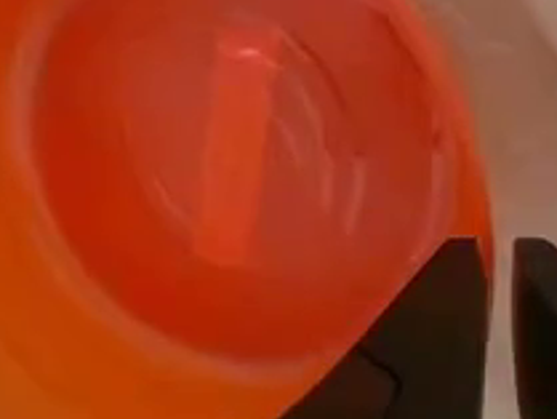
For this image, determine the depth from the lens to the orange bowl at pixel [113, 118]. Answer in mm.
164mm
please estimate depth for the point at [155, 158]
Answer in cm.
16.4cm
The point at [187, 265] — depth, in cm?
16.8cm
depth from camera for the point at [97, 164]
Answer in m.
0.167m
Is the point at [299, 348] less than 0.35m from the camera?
Yep
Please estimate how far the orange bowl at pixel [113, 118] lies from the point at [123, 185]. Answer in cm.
1.3cm
